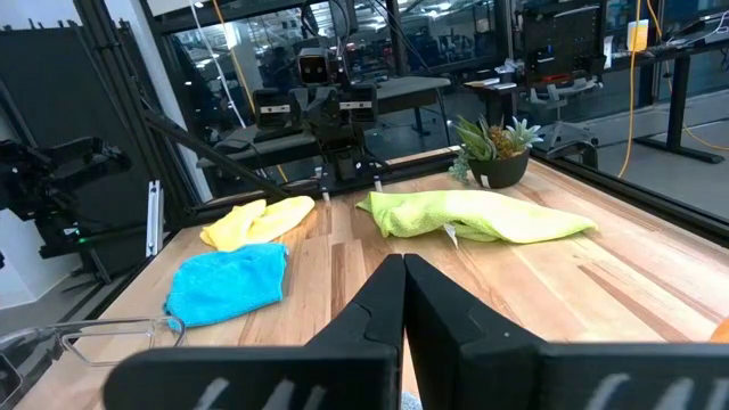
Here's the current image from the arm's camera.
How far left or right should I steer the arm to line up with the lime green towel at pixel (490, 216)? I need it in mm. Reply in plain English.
To line the gripper up with the lime green towel at pixel (490, 216), it needs to move 144 mm to the right.
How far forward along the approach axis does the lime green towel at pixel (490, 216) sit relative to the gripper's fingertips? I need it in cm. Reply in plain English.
The axial distance from the jaws to the lime green towel at pixel (490, 216) is 34.9 cm.
